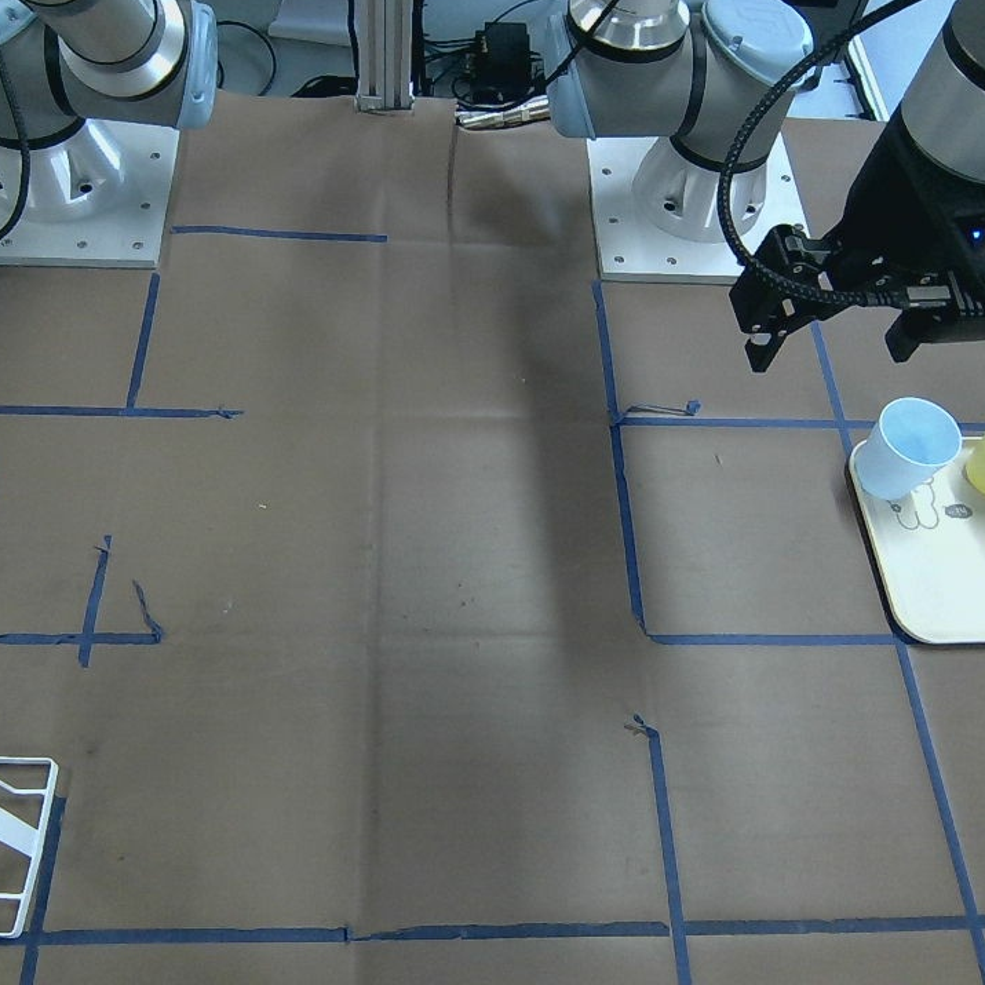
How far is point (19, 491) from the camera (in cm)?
91.0
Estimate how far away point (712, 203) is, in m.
1.06
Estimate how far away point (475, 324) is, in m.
1.04
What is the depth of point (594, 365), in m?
1.02
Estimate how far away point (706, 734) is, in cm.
82.6
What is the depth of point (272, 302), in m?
1.04
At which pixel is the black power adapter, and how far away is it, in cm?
(502, 47), 223.5 cm
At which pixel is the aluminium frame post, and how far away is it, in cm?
(383, 21), 109.0 cm
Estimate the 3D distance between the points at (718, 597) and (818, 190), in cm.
57.6
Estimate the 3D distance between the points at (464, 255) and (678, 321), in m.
0.25
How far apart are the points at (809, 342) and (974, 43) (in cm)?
68.5
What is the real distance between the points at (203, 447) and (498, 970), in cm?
54.1
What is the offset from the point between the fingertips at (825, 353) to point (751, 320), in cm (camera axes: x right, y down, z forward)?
-6.5, -0.9, -6.2
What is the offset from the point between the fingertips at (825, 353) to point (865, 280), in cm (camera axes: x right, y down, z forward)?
-1.3, -2.6, -8.6
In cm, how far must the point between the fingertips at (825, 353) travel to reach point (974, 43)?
22.5
